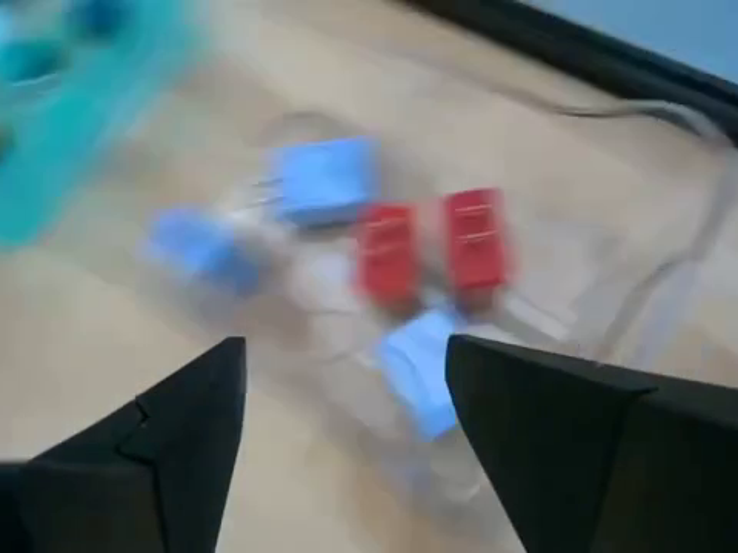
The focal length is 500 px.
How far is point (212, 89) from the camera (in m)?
0.38
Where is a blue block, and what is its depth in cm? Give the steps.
Position in the image: (323, 169)
Edge pixels: (278, 186), (374, 178)
Apparent span = √((374 - 278)² + (186 - 178)²) = 96 px
Physical span ≈ 5.7 cm
Distance from the camera = focal length × physical span / apparent span = 500 × 5.7 / 96 = 29.7 cm
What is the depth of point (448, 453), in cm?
26.2
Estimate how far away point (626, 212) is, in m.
0.27
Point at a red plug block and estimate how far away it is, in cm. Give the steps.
Position in the image: (472, 206)
Edge pixels: (446, 253), (505, 245)
Apparent span = √((505 - 446)² + (253 - 245)²) = 60 px
Physical span ≈ 2.7 cm
Distance from the camera = focal length × physical span / apparent span = 500 × 2.7 / 60 = 22.5 cm
